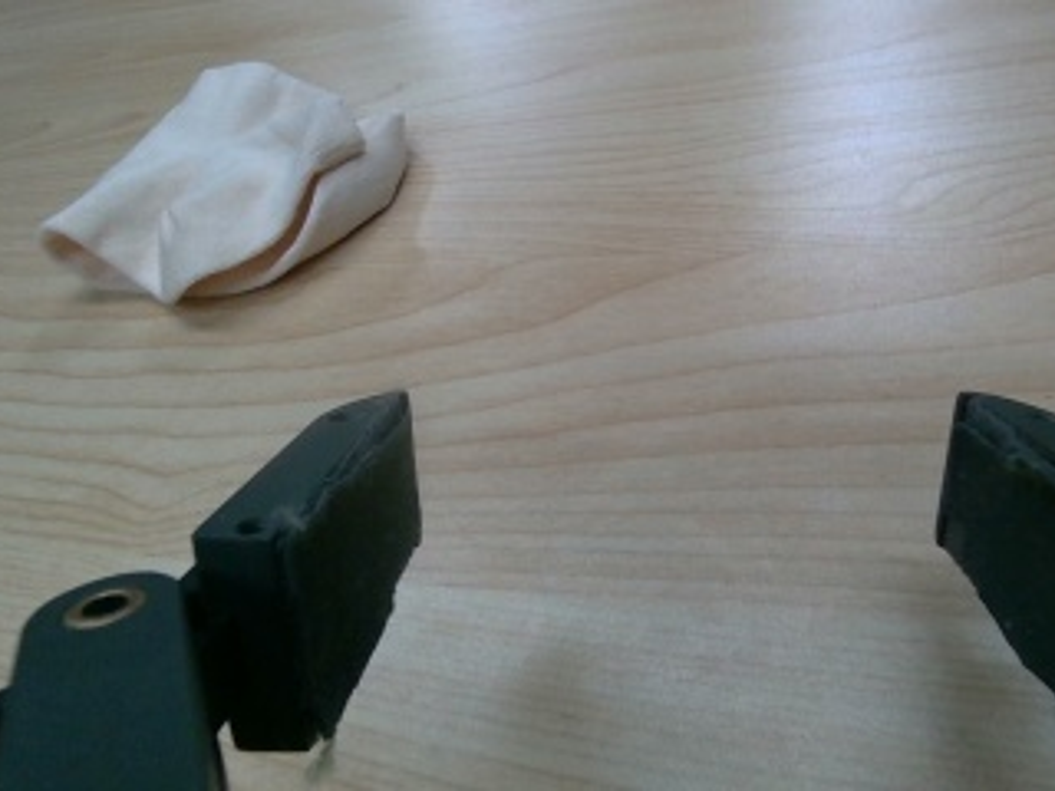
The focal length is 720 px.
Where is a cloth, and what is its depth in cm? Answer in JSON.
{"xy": [255, 173], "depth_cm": 19.5}
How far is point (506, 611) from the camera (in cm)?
12.3
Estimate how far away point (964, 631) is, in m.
0.106
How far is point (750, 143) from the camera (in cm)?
19.2
